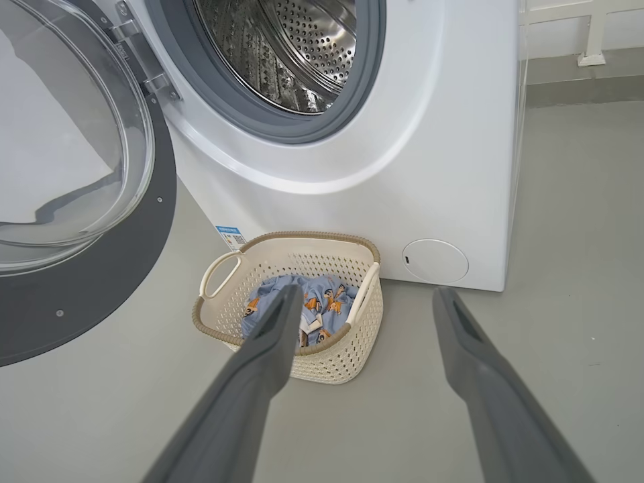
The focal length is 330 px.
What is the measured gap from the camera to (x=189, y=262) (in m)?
0.898

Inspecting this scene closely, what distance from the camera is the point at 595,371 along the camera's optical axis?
394 millimetres

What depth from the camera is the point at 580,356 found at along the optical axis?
1.356 feet

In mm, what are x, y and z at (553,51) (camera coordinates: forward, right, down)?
(930, 697, -576)

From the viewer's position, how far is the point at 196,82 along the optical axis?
499 millimetres

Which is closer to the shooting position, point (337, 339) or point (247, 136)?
point (337, 339)

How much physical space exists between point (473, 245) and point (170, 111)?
509 millimetres

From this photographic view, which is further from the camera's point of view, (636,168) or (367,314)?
(636,168)

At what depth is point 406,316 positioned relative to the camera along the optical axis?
21.86 inches

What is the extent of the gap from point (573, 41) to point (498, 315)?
0.923 m

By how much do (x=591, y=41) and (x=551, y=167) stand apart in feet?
1.534

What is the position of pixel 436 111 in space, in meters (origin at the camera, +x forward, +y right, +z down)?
(0.356, 0.125, -0.143)

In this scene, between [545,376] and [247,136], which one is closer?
[545,376]

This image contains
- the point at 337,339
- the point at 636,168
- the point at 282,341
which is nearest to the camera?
the point at 282,341

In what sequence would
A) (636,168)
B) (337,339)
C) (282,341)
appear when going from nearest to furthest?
1. (282,341)
2. (337,339)
3. (636,168)

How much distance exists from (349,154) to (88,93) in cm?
34.0

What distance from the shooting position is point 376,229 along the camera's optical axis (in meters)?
0.527

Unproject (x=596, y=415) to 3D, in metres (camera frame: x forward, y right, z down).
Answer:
(0.360, 0.323, 0.207)

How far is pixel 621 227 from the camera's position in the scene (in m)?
0.532

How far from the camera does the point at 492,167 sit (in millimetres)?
369

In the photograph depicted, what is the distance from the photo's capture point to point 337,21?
2.063 ft

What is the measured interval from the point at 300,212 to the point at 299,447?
349 mm

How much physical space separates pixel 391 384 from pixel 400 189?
279mm
